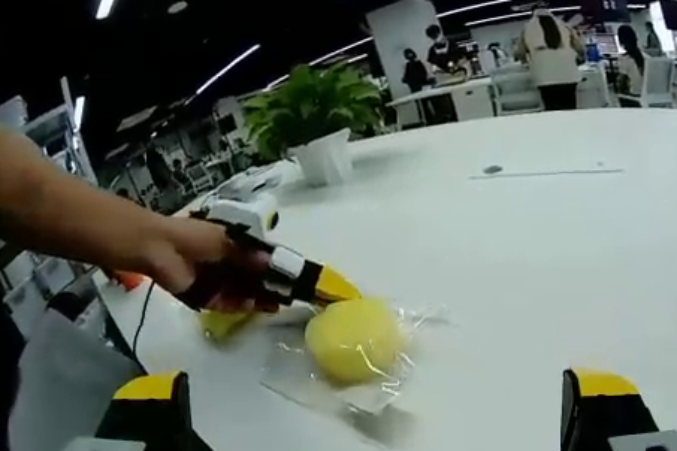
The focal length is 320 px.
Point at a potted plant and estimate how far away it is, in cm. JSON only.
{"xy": [305, 117], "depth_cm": 72.6}
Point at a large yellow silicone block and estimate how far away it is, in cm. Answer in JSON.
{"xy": [354, 339], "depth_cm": 23.8}
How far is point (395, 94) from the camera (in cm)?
520.7
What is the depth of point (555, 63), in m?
1.924
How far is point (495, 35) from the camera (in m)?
4.916
